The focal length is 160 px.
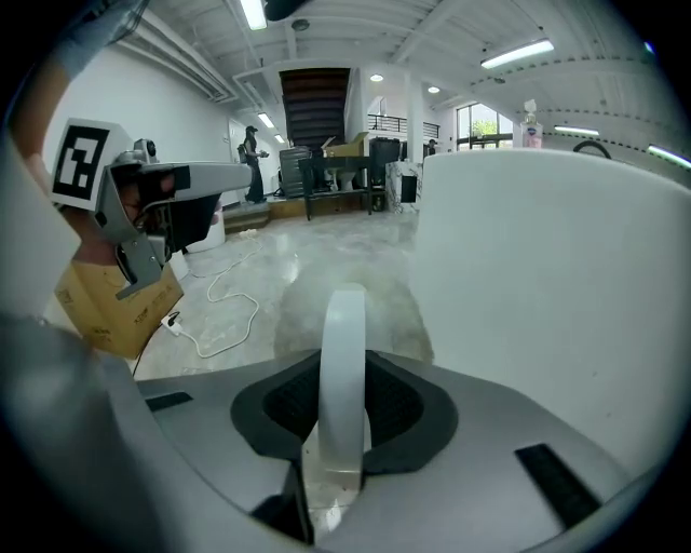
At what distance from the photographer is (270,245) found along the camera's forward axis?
155.9 centimetres

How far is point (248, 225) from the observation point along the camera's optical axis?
2.249 meters

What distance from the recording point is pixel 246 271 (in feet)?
3.632

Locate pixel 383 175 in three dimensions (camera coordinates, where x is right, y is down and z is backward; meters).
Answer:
(0.722, -1.899, -2.905)

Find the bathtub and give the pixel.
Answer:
(550, 269)

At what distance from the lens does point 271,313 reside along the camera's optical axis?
2.389 feet

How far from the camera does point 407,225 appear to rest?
6.336ft

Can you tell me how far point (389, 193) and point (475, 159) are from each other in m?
2.788

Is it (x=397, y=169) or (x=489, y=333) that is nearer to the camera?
(x=489, y=333)

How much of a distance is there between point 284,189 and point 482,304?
3263 millimetres

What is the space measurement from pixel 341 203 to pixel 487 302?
2881 mm

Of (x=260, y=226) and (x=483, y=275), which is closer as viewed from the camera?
(x=483, y=275)

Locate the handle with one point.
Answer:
(347, 356)

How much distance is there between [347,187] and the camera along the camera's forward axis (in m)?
2.841

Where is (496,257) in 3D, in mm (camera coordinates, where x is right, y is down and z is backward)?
(217, -21, -189)

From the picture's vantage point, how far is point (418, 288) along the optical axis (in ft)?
1.471

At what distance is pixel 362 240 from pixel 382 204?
1.657 m

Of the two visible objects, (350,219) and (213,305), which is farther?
(350,219)

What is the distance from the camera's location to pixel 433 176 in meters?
0.290
